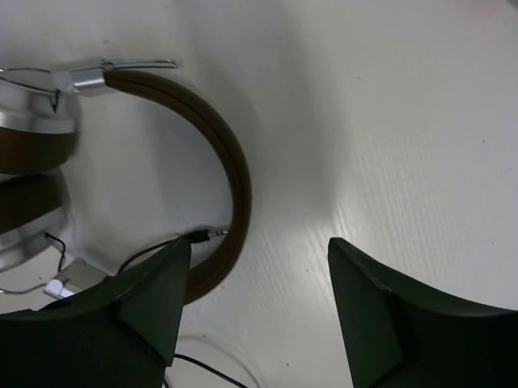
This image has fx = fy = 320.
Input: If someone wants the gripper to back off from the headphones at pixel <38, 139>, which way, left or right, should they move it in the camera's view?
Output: Right.
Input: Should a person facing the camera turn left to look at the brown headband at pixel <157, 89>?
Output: No.
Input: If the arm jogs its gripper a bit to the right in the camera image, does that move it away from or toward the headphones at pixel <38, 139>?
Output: Away from.
